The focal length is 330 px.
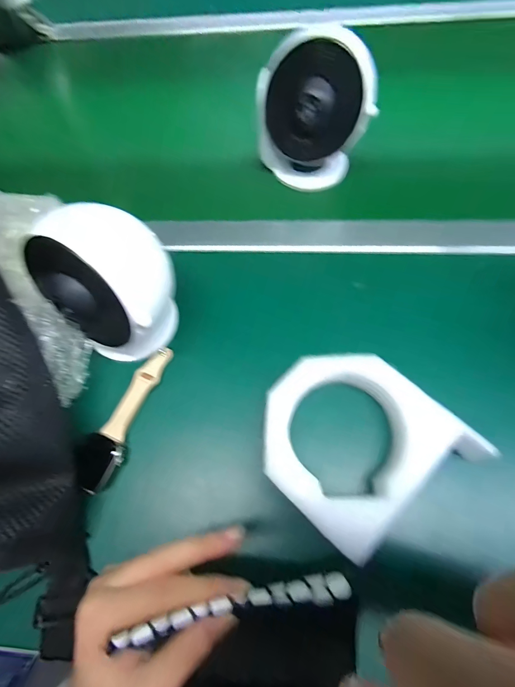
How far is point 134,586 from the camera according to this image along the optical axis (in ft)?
0.531

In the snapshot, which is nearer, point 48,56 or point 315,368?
point 315,368

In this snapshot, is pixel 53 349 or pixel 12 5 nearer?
pixel 53 349

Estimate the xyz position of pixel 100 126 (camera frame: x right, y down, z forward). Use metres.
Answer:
(-0.352, -0.480, 0.732)

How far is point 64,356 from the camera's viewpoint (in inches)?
10.32

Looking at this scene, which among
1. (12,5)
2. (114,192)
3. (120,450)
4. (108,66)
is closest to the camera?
(120,450)

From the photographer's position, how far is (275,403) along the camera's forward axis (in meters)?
0.249

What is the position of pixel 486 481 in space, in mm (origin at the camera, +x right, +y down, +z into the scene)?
(276, 169, 399)

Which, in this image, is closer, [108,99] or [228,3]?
[108,99]

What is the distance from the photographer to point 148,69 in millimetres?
759

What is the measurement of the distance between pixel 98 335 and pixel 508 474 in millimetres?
464

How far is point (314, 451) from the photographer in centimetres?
27.1

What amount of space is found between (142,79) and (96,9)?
0.178 m

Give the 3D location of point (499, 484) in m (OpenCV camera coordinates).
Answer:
(0.284, 0.167, 0.388)

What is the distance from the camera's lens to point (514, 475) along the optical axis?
1.240 ft

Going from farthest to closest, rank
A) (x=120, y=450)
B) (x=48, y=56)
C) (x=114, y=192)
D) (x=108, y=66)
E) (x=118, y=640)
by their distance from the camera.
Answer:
(x=114, y=192), (x=108, y=66), (x=48, y=56), (x=120, y=450), (x=118, y=640)

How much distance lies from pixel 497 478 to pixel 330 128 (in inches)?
17.05

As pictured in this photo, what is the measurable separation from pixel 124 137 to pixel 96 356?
725 millimetres

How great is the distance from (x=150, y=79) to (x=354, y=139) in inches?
27.15

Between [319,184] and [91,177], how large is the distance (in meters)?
0.608

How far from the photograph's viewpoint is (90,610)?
15.3cm

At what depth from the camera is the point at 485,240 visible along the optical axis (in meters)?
0.370

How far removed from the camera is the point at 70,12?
0.722 m
